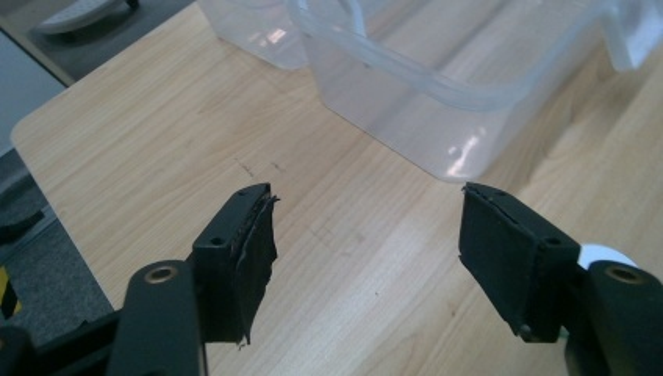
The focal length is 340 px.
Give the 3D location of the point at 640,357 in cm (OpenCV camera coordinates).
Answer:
(4.3, 2.4, 4.8)

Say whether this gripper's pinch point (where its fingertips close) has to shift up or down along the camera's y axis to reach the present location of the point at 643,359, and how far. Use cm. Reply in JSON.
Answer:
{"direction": "down", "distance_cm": 1.6}

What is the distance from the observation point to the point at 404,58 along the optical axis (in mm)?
204

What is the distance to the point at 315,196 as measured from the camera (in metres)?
0.280

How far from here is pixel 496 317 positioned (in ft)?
0.701

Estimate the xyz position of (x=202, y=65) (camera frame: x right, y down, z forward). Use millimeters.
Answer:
(-150, -143, 392)

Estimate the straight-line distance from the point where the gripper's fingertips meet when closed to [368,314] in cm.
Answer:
13.9

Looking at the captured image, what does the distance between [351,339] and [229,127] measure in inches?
8.87

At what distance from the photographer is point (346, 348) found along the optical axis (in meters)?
0.219

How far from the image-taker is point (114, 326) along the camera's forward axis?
62 mm

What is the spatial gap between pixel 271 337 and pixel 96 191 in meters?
0.227

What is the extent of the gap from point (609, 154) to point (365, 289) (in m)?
0.211

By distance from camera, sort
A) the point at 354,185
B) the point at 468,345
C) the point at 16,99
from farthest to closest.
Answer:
1. the point at 16,99
2. the point at 354,185
3. the point at 468,345

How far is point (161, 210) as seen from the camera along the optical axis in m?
0.299

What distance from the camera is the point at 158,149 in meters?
0.336

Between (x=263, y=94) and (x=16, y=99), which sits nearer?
(x=263, y=94)

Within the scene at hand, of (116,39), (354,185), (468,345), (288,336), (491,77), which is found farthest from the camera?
(116,39)

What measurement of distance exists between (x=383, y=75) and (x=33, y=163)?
37.6cm

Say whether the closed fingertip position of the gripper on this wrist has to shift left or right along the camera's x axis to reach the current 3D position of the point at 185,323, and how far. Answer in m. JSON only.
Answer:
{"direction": "left", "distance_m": 0.034}

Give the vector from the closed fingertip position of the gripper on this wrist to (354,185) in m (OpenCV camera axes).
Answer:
(0.009, -0.010, 0.166)

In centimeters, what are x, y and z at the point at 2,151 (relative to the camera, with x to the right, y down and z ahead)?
(-108.0, -12.2, 110.6)

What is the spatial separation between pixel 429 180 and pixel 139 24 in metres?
1.586

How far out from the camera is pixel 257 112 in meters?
0.340

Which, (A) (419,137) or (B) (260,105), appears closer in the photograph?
(A) (419,137)

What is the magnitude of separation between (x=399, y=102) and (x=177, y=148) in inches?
8.77

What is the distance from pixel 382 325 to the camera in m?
0.222
